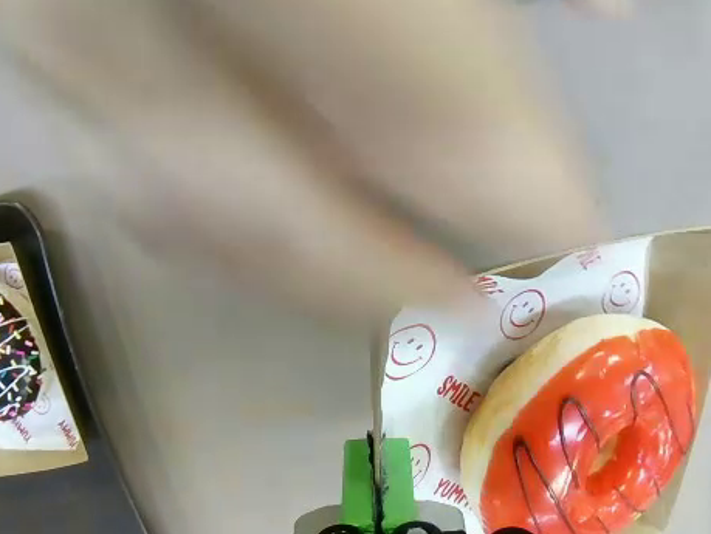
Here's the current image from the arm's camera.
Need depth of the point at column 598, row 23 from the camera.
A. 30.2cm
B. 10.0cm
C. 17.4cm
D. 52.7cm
A
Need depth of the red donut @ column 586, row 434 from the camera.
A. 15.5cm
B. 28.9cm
A
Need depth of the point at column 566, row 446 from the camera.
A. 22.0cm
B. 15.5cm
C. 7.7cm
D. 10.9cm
B
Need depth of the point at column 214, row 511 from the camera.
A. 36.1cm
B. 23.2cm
A
